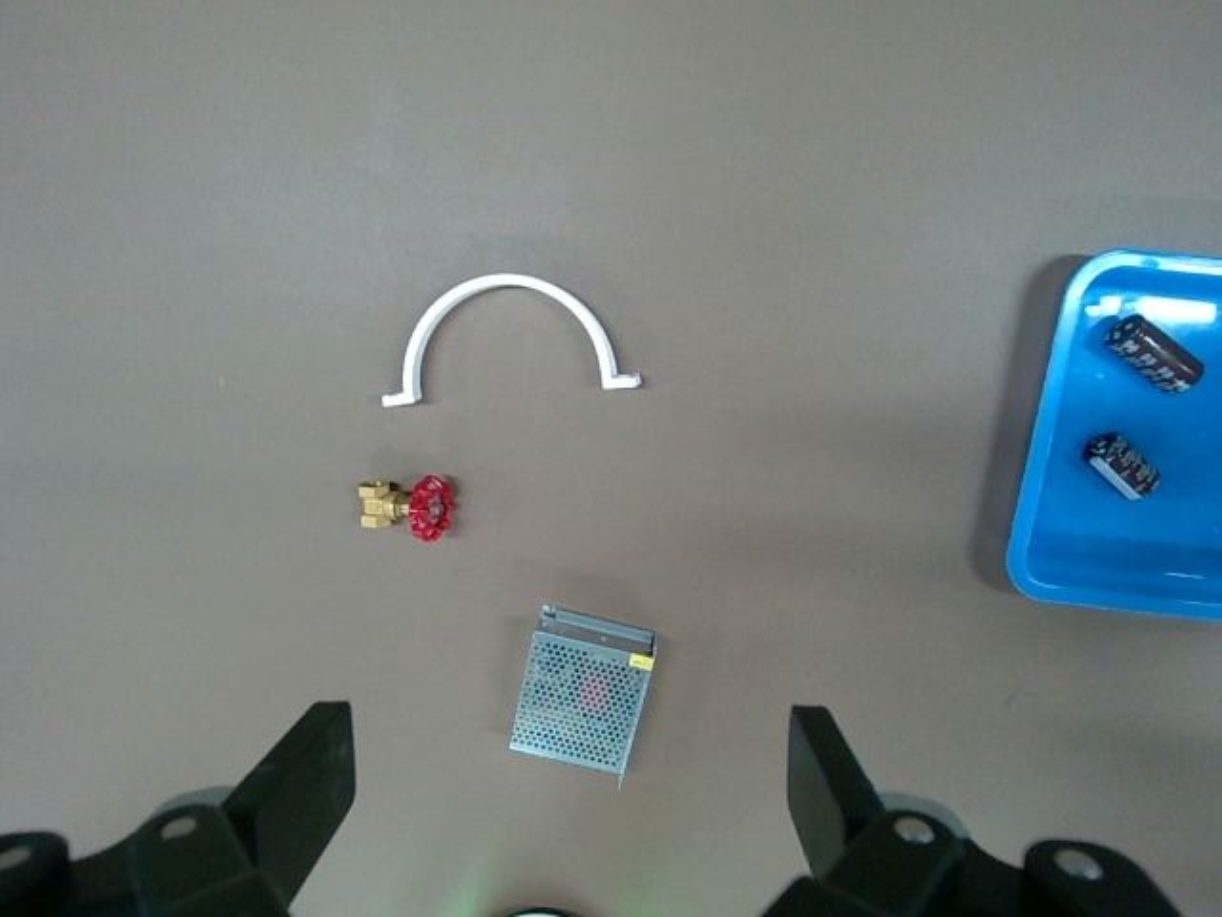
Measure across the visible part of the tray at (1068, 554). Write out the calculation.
True size ≈ 26.8 cm
Edges: (1114, 251), (1114, 610)
Apparent size = 610 − 251 = 359 px
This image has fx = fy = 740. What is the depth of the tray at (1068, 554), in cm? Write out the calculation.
Depth = focal length × true size ÷ apparent size = 740 × 26.8 ÷ 359 = 55.2 cm
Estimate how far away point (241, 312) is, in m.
0.584
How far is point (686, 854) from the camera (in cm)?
66.0
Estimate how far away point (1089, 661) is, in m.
0.607
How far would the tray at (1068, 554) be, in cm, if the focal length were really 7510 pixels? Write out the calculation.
Depth = focal length × true size ÷ apparent size = 7510 × 26.8 ÷ 359 = 560.6 cm
